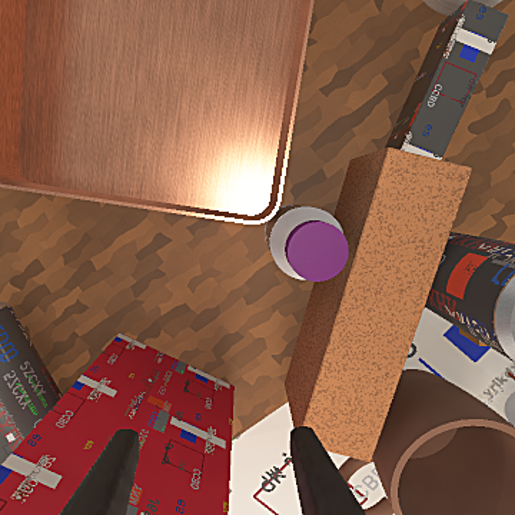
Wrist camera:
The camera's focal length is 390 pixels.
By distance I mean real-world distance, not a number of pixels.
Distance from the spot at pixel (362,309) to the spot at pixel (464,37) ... 17.5 cm
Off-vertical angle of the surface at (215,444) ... 0 deg
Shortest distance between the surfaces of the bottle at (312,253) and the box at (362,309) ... 0.5 cm
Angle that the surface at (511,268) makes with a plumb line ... 1 deg
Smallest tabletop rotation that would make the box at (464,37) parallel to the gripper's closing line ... 68 deg
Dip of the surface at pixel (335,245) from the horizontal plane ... 0 deg
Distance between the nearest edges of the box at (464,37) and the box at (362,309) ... 0.4 cm
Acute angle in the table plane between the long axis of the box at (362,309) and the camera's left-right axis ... 75 deg
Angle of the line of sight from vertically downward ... 9 deg
